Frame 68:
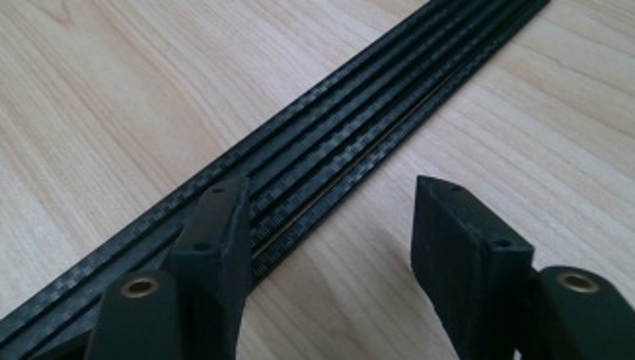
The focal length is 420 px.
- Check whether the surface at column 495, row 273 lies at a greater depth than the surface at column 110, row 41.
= No
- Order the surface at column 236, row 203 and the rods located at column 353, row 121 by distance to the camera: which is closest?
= surface at column 236, row 203
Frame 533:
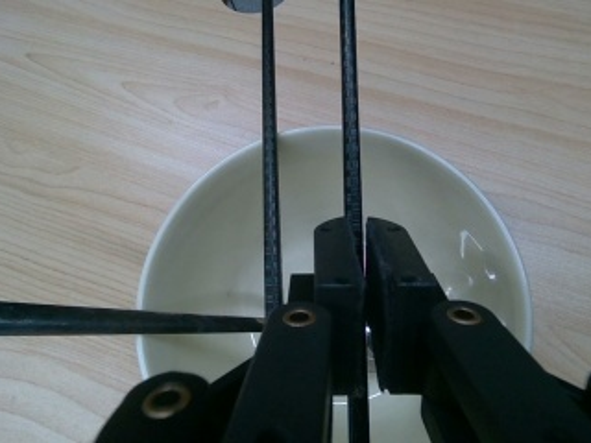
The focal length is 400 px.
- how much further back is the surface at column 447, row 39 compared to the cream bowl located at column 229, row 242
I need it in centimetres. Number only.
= 7.8
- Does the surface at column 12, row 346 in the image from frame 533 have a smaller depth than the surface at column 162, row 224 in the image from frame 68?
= No
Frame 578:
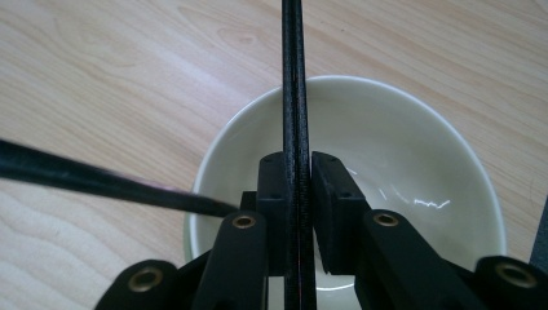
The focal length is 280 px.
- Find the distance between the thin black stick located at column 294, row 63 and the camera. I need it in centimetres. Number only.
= 10.2
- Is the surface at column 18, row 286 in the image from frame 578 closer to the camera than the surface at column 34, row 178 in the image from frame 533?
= Yes
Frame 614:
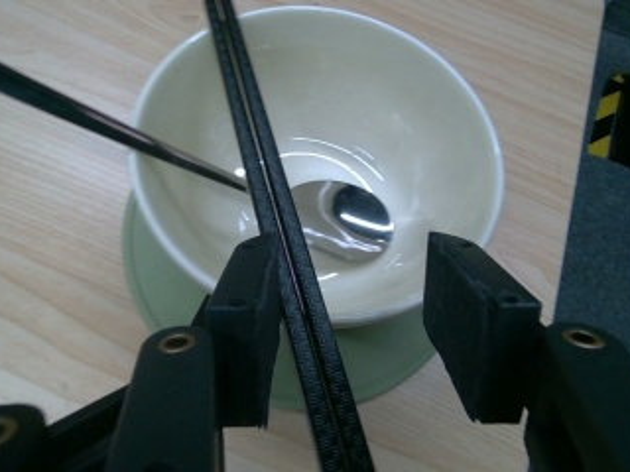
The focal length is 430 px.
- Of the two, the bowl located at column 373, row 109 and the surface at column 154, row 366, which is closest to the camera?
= surface at column 154, row 366
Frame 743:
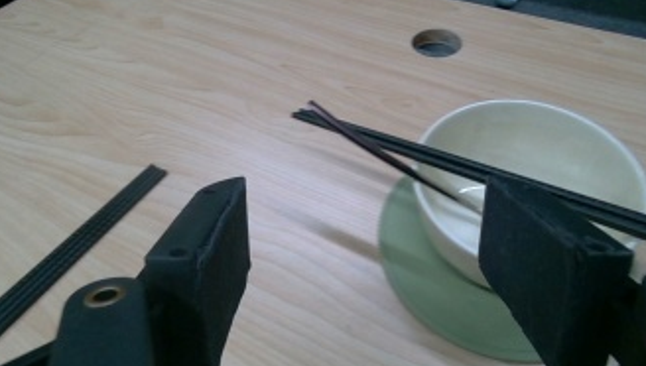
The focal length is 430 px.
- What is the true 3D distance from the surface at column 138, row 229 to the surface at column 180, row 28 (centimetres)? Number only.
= 27.2
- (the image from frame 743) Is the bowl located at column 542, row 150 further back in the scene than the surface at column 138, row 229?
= No
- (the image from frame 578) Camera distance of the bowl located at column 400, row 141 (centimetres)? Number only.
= 14.0
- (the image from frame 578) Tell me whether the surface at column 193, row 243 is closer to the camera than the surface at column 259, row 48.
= Yes
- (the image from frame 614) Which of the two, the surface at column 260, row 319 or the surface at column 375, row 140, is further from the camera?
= surface at column 375, row 140
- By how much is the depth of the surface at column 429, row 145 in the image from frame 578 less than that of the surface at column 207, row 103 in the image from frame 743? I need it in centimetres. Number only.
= 27.3
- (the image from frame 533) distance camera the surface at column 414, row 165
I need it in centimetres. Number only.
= 14.1
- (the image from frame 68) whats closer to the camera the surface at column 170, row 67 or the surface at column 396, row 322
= surface at column 396, row 322
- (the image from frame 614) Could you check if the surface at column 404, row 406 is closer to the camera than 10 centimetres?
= No
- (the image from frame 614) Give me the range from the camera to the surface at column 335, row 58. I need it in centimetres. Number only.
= 17.3
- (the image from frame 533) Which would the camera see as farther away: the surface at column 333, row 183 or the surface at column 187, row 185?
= surface at column 187, row 185
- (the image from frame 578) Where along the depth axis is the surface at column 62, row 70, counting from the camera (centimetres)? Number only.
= 20.0
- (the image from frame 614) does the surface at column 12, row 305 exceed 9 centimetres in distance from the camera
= Yes
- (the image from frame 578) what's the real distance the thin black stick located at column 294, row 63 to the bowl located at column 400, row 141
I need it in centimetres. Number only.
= 7.2
